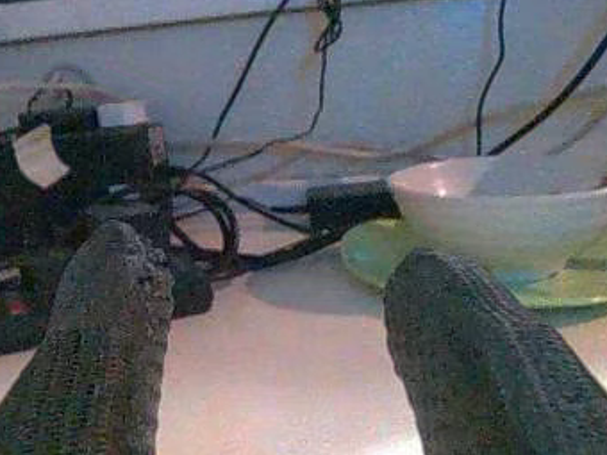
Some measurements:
Measured from the camera, the closer of the spot at pixel [277, 77] and the spot at pixel [249, 372] is the spot at pixel [249, 372].
The distance between the lens and the spot at pixel [88, 284] is 86 millimeters.
The spot at pixel [277, 77] lies at a distance from the spot at pixel [249, 372] of about 375 millimeters.
The spot at pixel [352, 184] sits 693 millimeters from the camera.
The camera is separated from the spot at pixel [165, 125] by 729 millimeters.
The spot at pixel [16, 134] lies at roughly 601 millimeters from the camera.
